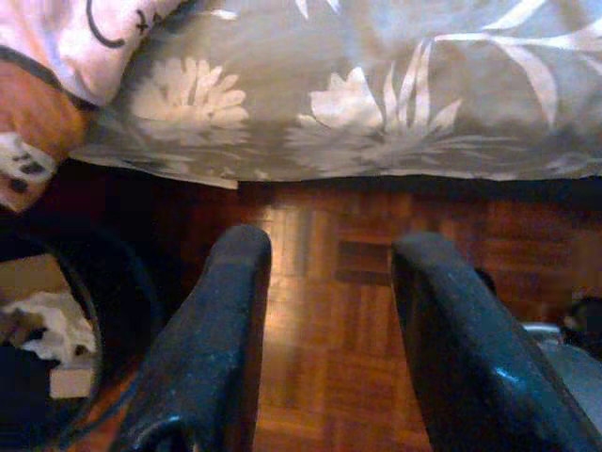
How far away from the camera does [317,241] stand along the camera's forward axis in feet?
2.356

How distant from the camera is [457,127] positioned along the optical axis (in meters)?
0.287

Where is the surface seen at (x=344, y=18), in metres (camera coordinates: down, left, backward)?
(-0.147, -0.032, -0.267)

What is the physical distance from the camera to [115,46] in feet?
0.894

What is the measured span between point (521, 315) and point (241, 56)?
625 mm

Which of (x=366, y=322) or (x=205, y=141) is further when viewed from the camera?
(x=366, y=322)

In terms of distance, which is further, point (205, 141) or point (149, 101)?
point (205, 141)

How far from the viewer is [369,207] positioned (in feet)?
2.283

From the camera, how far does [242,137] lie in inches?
13.49

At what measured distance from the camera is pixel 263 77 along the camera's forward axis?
29.3 centimetres

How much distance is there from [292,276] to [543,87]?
1.786 feet

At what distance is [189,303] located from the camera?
67mm

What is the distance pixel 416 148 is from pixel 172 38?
21.5 centimetres

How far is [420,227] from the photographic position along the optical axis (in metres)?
0.677

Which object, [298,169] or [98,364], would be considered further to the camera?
[98,364]

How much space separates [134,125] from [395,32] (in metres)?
0.236

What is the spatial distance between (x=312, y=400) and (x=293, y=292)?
0.211 meters

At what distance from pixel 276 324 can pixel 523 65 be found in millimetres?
605

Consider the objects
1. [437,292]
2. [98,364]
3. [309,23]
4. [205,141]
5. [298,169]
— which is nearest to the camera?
[437,292]

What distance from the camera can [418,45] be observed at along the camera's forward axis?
262 millimetres

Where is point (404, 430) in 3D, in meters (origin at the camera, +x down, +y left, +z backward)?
(0.379, -0.194, -0.693)

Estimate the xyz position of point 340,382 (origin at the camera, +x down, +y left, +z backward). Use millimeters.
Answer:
(298, -75, -714)

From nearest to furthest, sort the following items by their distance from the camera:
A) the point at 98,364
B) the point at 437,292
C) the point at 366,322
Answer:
the point at 437,292
the point at 98,364
the point at 366,322
